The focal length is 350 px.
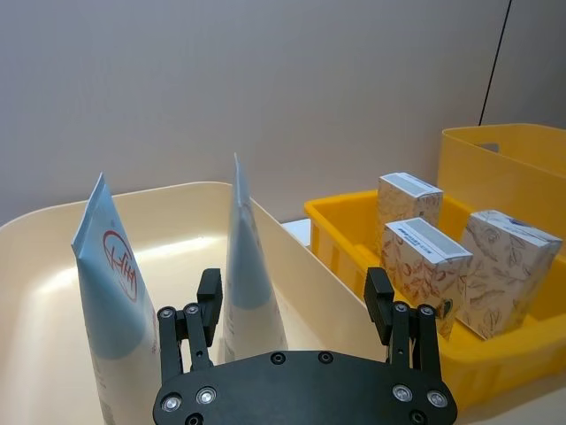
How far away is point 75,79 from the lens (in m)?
0.340

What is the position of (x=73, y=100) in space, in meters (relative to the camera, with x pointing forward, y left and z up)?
(0.348, 0.210, 0.115)

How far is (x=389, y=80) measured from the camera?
483mm

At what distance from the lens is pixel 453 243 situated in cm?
26.2

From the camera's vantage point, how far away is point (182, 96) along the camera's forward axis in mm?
386

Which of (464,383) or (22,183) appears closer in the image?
(464,383)

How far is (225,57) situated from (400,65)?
24.8 cm

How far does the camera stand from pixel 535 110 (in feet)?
2.072

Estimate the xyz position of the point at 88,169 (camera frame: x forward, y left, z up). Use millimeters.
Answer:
(382, 214, 49)

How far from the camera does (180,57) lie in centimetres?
36.8

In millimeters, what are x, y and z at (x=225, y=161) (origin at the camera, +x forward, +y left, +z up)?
(440, 71, 66)

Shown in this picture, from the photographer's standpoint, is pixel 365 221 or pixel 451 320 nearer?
pixel 451 320

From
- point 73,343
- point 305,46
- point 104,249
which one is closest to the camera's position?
point 104,249

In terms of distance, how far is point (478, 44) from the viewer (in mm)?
518

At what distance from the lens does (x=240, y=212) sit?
0.536 ft

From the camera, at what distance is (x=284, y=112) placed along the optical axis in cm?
44.2

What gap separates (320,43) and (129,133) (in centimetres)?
24.9

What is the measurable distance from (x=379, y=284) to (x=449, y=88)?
0.477 metres

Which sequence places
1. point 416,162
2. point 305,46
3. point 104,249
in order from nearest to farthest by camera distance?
point 104,249 → point 305,46 → point 416,162

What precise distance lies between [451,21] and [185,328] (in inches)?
21.13

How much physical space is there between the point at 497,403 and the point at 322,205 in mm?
239

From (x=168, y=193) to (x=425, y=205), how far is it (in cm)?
29.0

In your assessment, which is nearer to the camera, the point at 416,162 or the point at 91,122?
the point at 91,122
